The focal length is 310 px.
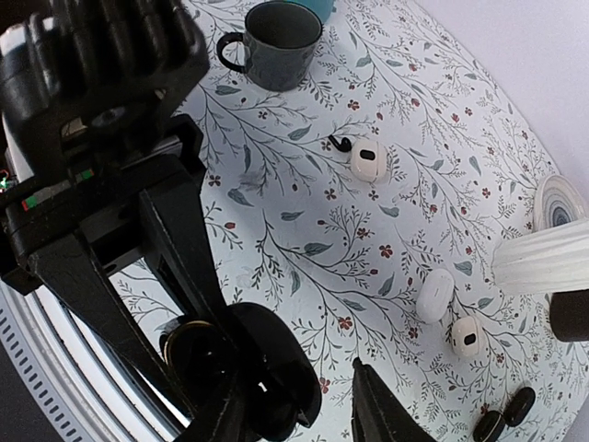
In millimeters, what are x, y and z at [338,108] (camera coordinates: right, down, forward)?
(56, -146, 395)

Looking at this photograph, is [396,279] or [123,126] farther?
[396,279]

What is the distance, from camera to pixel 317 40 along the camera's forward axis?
308mm

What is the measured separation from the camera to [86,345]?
27.0cm

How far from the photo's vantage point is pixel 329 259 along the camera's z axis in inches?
13.47

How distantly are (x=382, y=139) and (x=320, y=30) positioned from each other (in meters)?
0.161

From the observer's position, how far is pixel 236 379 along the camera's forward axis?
84mm

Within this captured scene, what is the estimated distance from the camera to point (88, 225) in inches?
3.57

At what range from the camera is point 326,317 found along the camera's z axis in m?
0.326

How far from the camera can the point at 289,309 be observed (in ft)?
1.054

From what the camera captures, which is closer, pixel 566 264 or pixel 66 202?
pixel 66 202

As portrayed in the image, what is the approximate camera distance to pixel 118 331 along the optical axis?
85 millimetres

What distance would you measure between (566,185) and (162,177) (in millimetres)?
651

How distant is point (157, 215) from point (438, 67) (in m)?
0.529

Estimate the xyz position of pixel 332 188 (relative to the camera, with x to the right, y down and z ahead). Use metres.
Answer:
(0.043, -0.036, 0.364)

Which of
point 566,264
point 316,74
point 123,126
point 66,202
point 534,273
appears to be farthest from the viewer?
point 316,74

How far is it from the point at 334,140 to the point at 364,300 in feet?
0.634
